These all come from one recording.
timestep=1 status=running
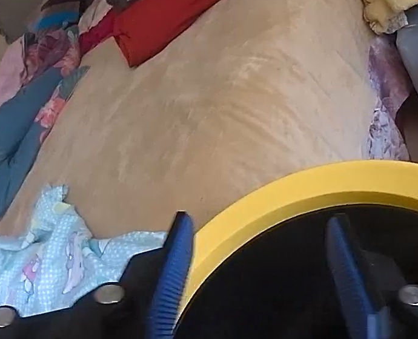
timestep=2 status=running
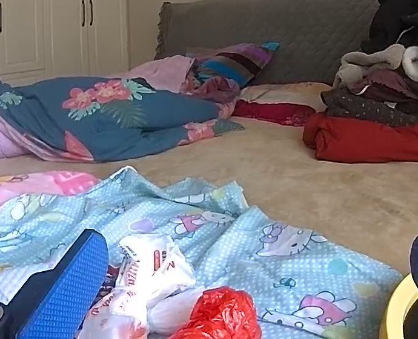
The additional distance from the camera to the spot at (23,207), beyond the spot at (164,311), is 250 mm.
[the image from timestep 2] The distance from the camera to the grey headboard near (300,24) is 1623 mm.
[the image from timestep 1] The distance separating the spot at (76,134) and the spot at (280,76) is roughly 521 mm.
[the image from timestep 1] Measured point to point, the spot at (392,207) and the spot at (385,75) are 514 mm apart.
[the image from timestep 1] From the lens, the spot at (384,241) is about 200 mm away.
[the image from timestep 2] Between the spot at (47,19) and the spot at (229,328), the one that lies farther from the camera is the spot at (47,19).
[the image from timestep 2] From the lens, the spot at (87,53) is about 2906 mm away.
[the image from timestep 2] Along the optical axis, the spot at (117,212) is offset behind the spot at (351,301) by 225 mm.
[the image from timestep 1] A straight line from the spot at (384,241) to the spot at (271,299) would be 92 mm long.
